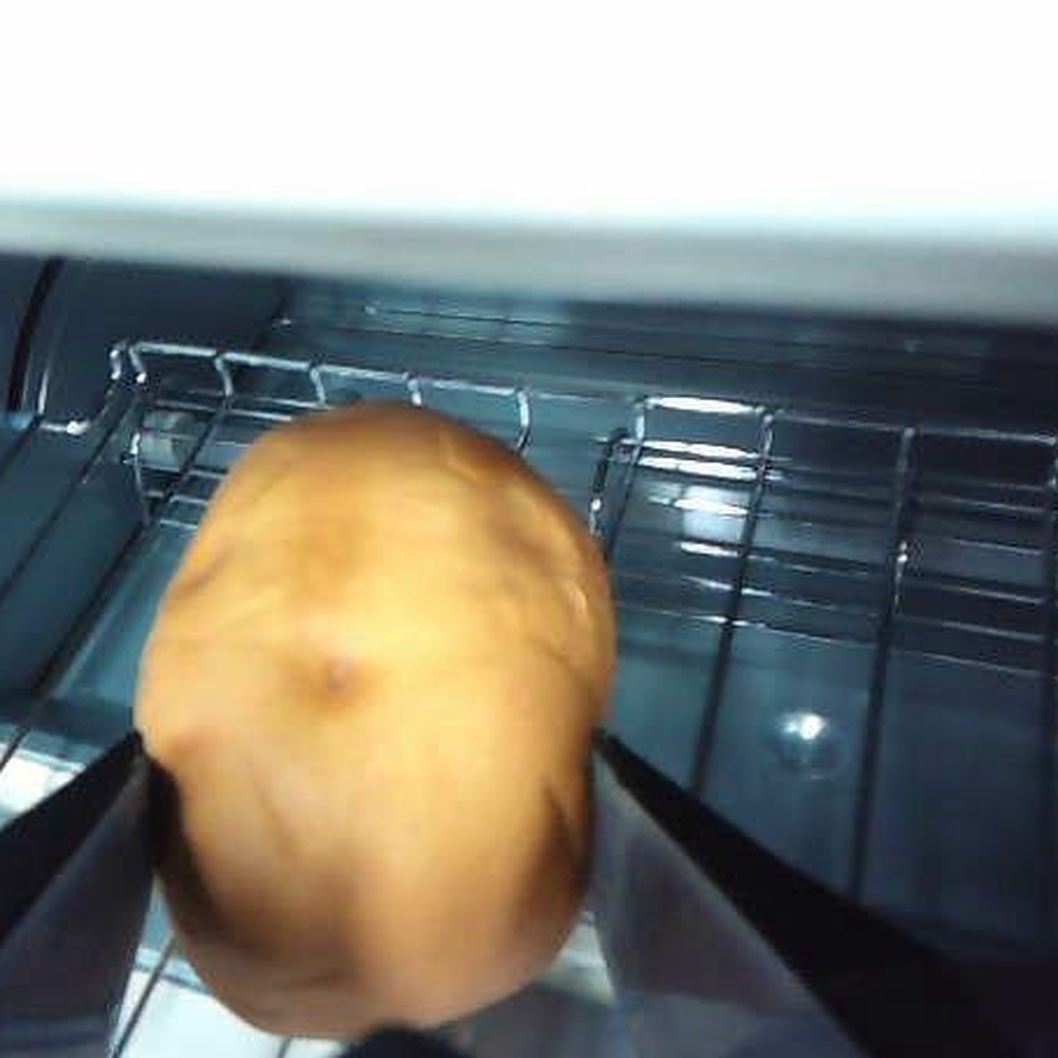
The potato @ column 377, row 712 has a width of 2.1 inches.
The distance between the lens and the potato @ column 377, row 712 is 4.2 inches.
